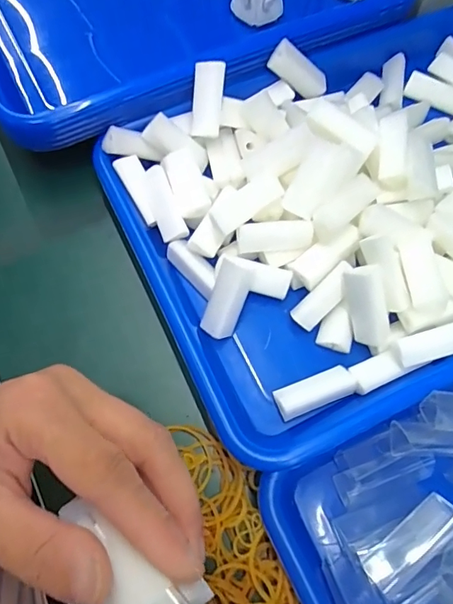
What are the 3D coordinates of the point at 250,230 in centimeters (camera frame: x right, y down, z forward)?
(1.5, -4.3, 28.3)

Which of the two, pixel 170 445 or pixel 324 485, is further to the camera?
pixel 324 485

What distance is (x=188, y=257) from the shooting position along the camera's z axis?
0.29 meters

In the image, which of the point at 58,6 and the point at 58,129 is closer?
the point at 58,129

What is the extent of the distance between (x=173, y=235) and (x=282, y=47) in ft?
0.51

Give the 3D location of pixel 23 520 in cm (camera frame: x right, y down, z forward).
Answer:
(-6.9, 7.4, 15.8)

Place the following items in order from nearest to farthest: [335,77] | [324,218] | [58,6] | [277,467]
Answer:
1. [277,467]
2. [324,218]
3. [335,77]
4. [58,6]

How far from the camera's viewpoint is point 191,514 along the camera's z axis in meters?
0.18

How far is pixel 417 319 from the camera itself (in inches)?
10.61

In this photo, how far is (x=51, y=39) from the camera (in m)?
0.49

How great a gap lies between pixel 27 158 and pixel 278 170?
173 mm

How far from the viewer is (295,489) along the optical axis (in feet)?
0.87

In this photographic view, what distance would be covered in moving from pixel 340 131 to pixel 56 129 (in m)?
0.18

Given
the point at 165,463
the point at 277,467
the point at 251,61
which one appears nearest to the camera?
the point at 165,463

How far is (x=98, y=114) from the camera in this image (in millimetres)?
303

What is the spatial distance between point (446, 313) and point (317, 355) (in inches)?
3.04

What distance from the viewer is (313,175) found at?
285 mm

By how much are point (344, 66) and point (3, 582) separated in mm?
450

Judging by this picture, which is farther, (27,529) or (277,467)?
(277,467)

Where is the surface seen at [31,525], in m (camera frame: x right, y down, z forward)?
(-0.065, 0.075, 0.158)

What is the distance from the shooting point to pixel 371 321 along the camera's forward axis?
280mm

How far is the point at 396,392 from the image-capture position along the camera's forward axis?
259 millimetres

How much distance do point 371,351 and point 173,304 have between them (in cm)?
12.4
